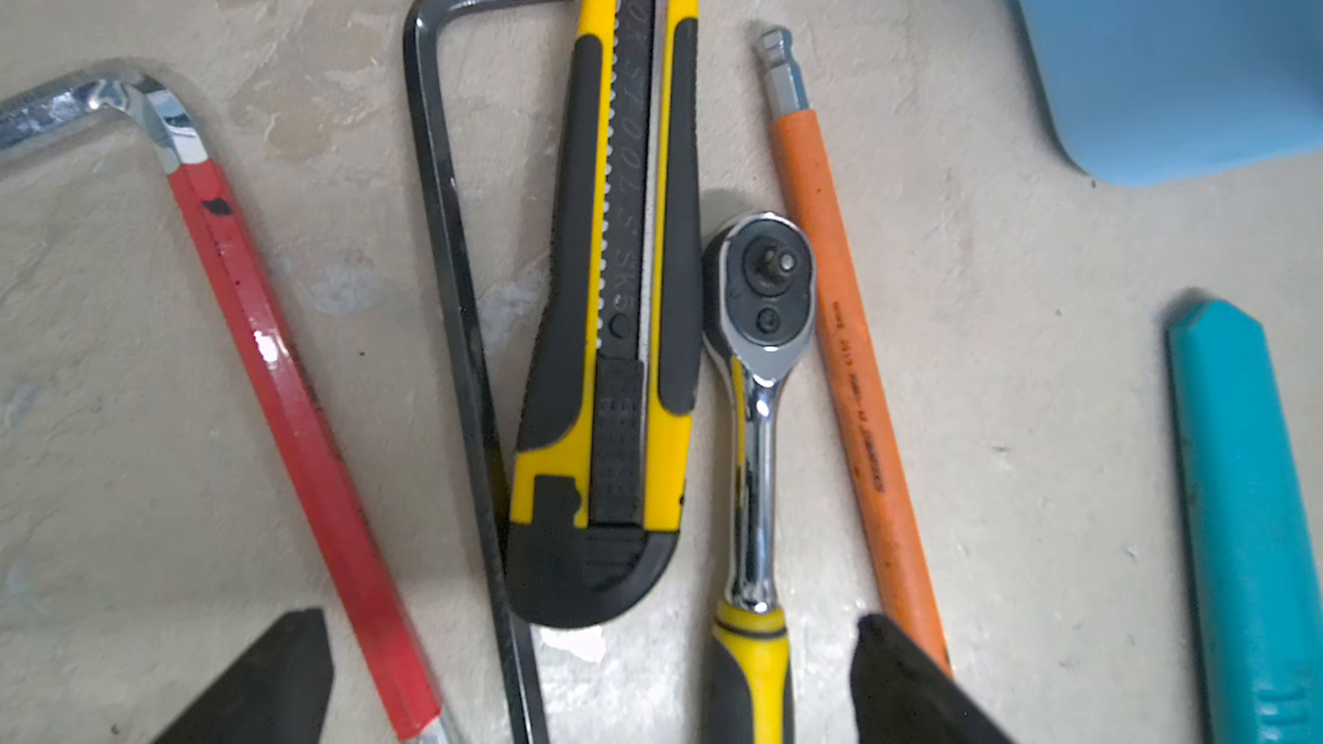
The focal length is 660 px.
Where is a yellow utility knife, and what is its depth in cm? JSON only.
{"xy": [605, 429], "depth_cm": 14.2}
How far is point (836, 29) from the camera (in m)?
0.175
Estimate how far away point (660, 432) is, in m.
0.144
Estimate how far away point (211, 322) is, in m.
0.153
